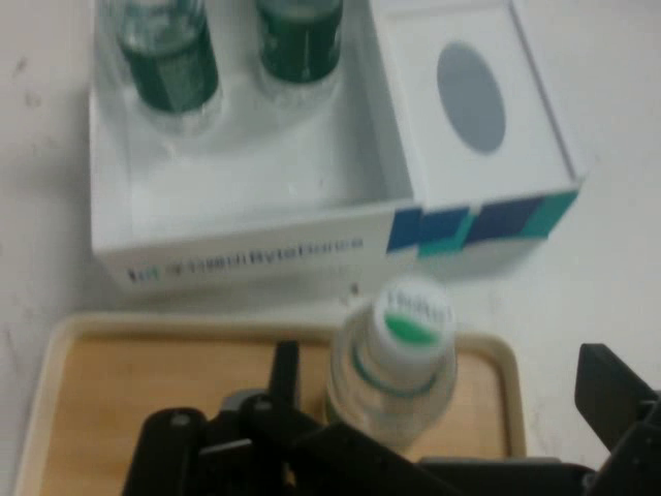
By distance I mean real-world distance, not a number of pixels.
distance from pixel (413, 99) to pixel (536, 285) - 15.5 centimeters
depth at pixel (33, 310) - 42.6 centimeters
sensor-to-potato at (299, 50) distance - Not visible
